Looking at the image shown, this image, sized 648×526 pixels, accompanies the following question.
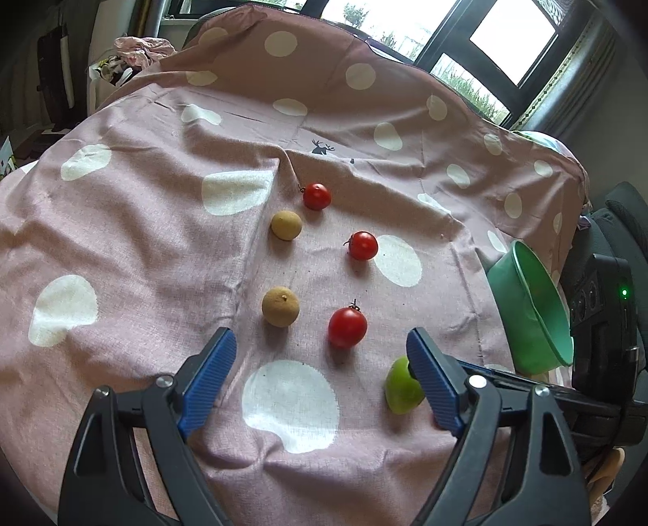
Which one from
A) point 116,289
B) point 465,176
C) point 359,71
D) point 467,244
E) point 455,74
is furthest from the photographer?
point 455,74

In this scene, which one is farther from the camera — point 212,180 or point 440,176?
point 440,176

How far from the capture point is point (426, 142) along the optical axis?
1.534ft

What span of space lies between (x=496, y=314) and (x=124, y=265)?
36.6 centimetres

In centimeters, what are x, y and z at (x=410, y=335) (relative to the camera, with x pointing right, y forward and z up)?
(4.1, 11.1, -3.4)

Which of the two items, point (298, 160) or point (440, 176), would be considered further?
point (440, 176)

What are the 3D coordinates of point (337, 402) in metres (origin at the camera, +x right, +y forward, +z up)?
(0.009, 0.153, -0.095)

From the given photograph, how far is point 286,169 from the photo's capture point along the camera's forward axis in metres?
0.24

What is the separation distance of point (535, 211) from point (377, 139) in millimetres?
497

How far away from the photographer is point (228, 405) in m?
0.11

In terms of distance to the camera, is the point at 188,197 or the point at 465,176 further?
the point at 465,176

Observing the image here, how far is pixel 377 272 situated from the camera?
0.801ft

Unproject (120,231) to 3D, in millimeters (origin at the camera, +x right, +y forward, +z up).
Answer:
(-167, 151, 27)

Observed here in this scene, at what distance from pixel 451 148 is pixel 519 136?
0.30 m

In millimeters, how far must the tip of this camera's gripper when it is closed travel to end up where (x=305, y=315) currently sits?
57

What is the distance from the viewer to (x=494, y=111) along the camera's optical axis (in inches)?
40.14

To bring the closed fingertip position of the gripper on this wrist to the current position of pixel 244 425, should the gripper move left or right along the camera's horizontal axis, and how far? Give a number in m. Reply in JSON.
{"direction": "left", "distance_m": 0.044}

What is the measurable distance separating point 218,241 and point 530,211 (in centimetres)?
73.4

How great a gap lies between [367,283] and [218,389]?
0.17 metres

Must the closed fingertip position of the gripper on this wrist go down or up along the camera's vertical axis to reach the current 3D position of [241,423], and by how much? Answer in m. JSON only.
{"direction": "down", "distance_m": 0.053}

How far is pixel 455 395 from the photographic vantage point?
0.07 meters

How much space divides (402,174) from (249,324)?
35.4 cm

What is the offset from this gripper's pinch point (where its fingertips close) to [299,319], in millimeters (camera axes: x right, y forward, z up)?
(-19, 51, -6)

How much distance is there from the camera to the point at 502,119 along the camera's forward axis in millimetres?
1037

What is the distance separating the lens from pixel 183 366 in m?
0.08

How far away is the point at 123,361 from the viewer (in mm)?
90

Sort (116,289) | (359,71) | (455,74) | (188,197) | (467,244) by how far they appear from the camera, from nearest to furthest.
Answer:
(116,289) < (188,197) < (467,244) < (359,71) < (455,74)
